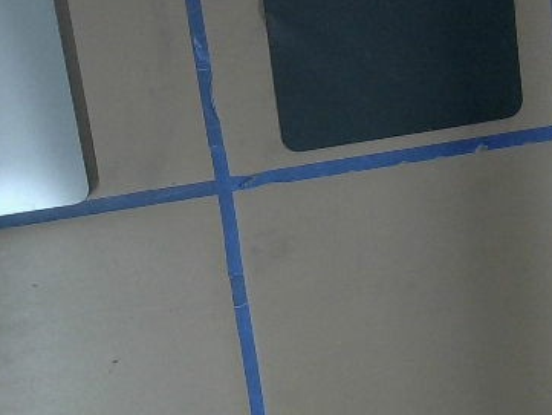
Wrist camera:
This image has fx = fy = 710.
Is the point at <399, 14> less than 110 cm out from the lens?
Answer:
yes
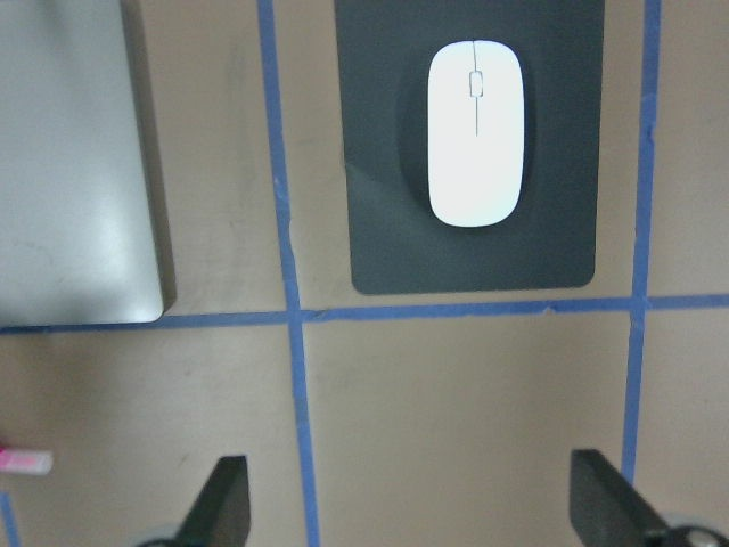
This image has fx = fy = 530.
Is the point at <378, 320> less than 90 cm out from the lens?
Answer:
yes
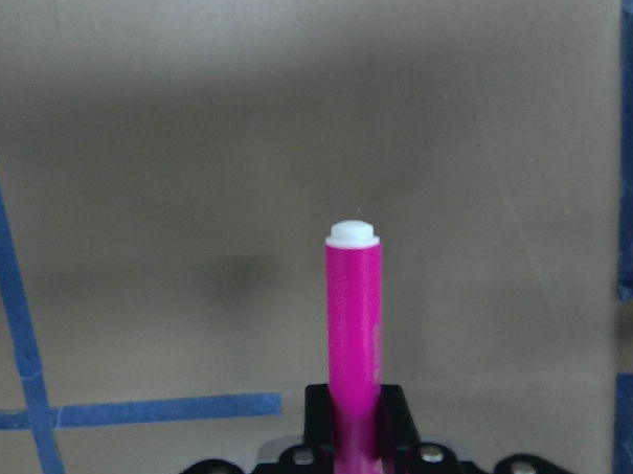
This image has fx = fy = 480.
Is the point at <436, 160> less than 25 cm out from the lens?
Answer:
yes
